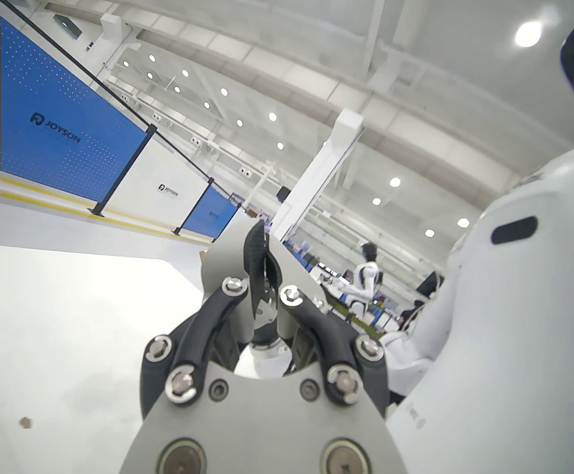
As seen in the photo, which lies farther from the camera: the spot at pixel (60, 94) or the spot at pixel (121, 423)? Between the spot at pixel (60, 94) and the spot at pixel (121, 423), the object deeper in the scene is the spot at pixel (60, 94).
I want to know how far the spot at pixel (40, 254) is from the camera. The spot at pixel (40, 254) sits 0.420 m from the camera.
Camera-wise, the spot at pixel (87, 366) or the spot at pixel (433, 413), which is closer? Measured from the camera, the closer of the spot at pixel (87, 366) and the spot at pixel (433, 413) is the spot at pixel (433, 413).
Estimate the camera's range to the spot at pixel (140, 228). The spot at pixel (140, 228) is at a depth of 2.753 m.
Estimate the distance between the camera and the spot at pixel (162, 224). Relative to the camera, the spot at pixel (162, 224) sits at a depth of 3.325 m.
Can you estimate how far the spot at pixel (40, 254) is from the spot at pixel (60, 94)? The straight-line distance between the spot at pixel (60, 94) and the spot at pixel (40, 254) is 1.896 m.
